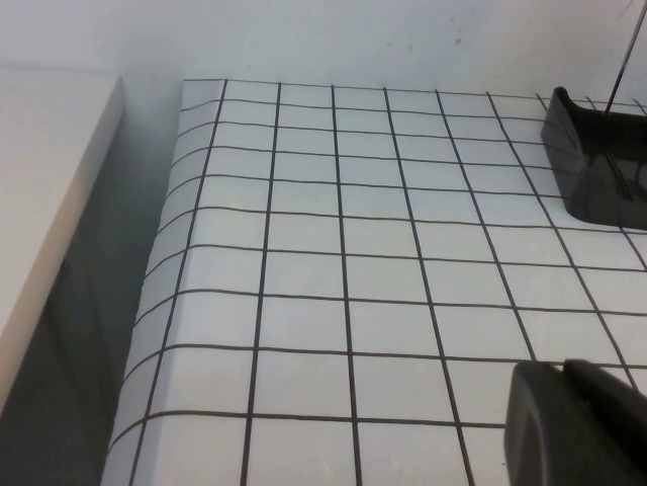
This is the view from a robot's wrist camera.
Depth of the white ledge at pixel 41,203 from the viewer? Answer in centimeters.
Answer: ~46.5 cm
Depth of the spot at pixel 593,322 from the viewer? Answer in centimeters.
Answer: ~42.6 cm
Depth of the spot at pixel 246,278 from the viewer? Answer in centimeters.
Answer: ~42.8 cm
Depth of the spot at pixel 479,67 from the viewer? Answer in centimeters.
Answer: ~65.3 cm
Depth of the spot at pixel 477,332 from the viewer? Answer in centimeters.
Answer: ~40.8 cm
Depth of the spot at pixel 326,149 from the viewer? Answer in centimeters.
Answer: ~56.6 cm
